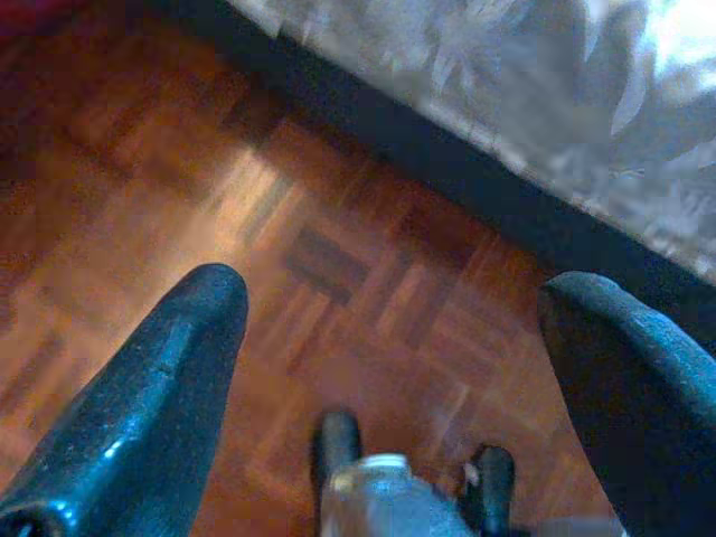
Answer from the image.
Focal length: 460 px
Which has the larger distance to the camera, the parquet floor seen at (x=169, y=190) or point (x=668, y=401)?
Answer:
The parquet floor seen at (x=169, y=190) lies farther out.
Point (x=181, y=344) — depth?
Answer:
Point (x=181, y=344) sits about 0.066 m away.
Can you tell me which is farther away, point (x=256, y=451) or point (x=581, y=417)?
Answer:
My answer is point (x=256, y=451).
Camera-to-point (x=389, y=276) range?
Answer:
Maybe 0.693 m.
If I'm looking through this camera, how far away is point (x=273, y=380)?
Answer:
I'd estimate 0.645 m.
